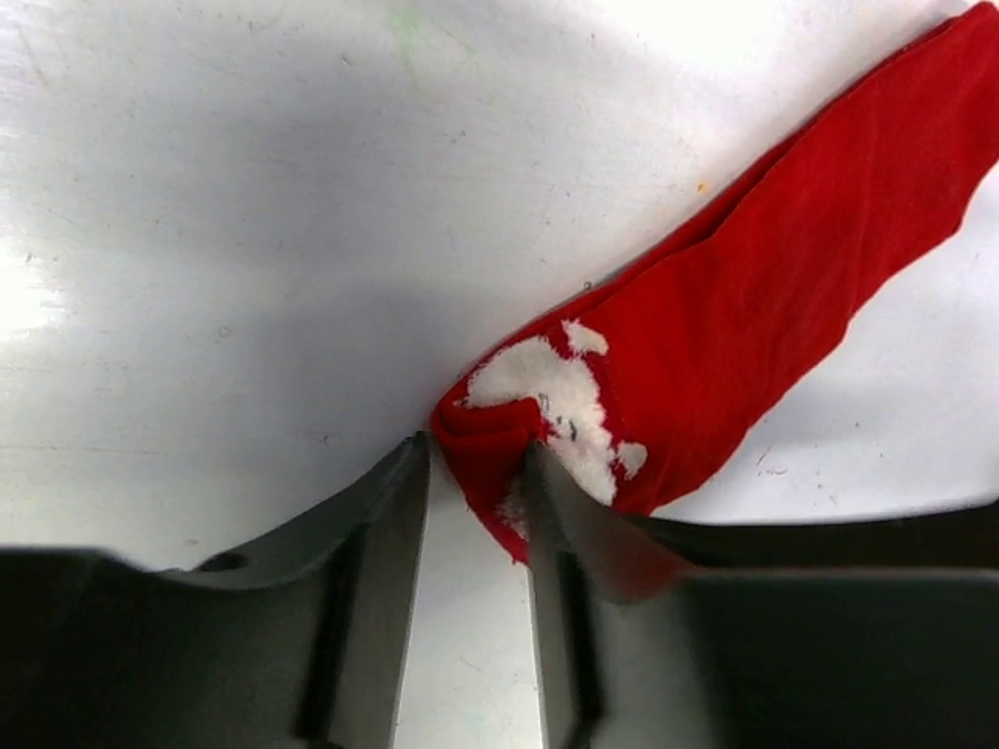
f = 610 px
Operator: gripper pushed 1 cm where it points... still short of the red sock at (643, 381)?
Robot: Yes
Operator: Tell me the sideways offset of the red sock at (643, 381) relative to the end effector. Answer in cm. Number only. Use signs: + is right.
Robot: +4.6
